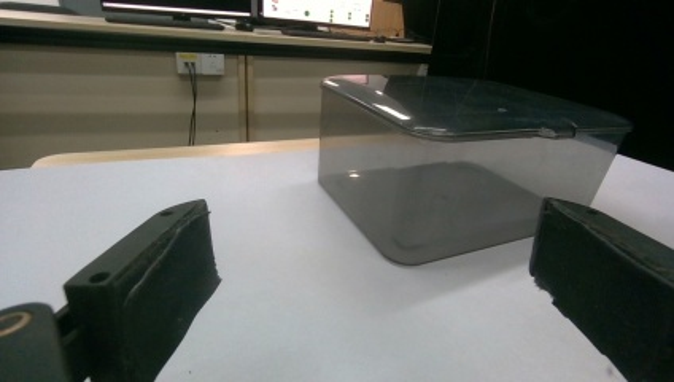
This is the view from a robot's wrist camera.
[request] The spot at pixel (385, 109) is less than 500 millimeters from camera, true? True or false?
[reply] true
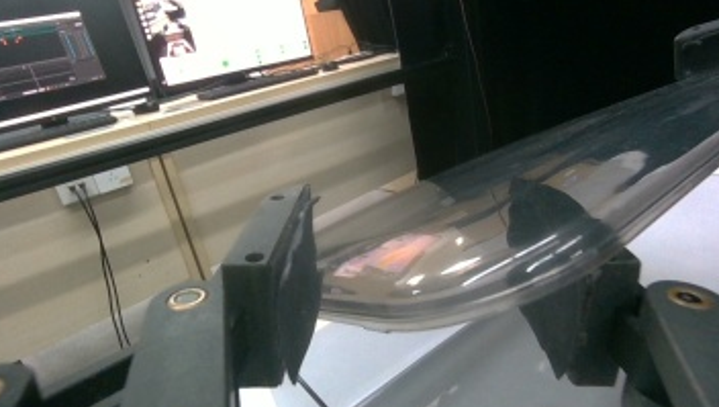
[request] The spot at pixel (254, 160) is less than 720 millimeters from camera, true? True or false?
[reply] false
